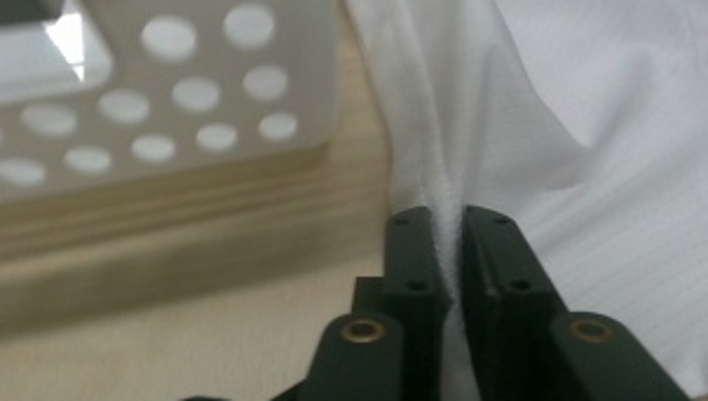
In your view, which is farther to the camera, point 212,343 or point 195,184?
point 195,184

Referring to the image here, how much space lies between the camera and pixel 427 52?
0.461ft

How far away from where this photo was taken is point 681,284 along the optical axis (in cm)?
10.7

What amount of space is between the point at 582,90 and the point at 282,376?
113 millimetres

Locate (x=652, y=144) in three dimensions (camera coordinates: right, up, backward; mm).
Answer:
(81, 15, -132)

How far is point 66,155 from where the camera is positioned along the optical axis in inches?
4.45

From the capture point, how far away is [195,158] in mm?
124

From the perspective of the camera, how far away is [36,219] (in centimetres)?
13.3

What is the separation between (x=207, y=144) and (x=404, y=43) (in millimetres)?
62

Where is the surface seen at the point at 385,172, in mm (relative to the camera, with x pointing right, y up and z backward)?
(8, 7, -129)

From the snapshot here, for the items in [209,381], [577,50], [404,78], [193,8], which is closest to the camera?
[193,8]

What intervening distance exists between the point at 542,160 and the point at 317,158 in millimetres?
58

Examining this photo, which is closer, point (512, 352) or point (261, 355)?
point (512, 352)

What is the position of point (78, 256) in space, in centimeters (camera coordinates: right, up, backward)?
(-6.6, -1.4, -12.7)

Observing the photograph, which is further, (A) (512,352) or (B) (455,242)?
(B) (455,242)

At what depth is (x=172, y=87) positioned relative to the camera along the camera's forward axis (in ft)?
0.334

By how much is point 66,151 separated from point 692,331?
0.137m

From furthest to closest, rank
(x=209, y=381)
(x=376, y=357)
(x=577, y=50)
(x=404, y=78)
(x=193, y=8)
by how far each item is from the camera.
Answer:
(x=577, y=50), (x=404, y=78), (x=209, y=381), (x=193, y=8), (x=376, y=357)

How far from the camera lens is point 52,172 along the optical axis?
0.117 metres

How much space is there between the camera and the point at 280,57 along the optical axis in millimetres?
102

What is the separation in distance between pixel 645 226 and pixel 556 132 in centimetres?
3.2

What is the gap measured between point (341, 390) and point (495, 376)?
0.088 feet

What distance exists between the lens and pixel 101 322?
118 mm
